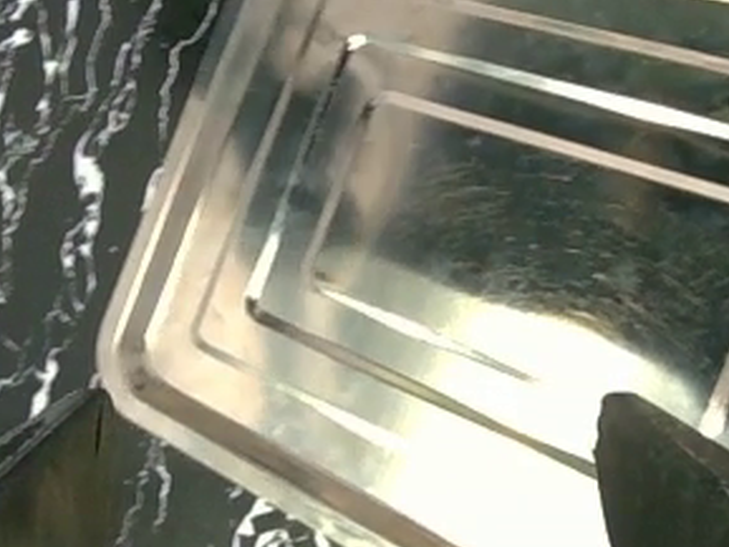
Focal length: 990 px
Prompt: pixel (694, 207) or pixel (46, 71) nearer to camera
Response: pixel (694, 207)

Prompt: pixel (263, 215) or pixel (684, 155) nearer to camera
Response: pixel (684, 155)

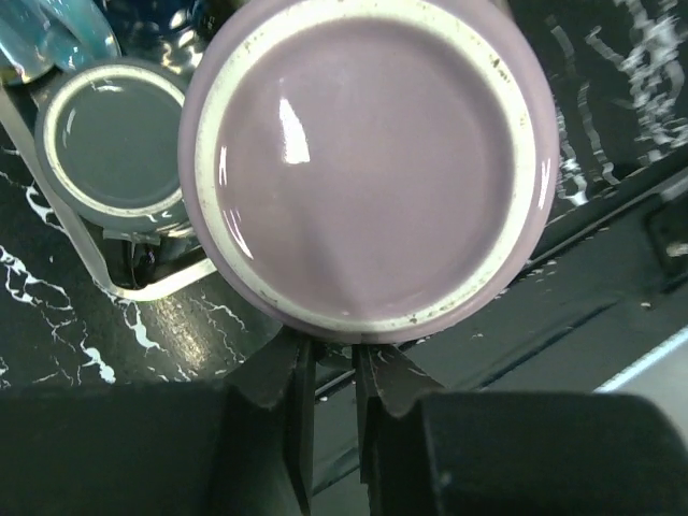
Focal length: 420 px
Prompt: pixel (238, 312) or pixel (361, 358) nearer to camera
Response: pixel (361, 358)

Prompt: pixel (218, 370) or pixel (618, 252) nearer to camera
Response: pixel (218, 370)

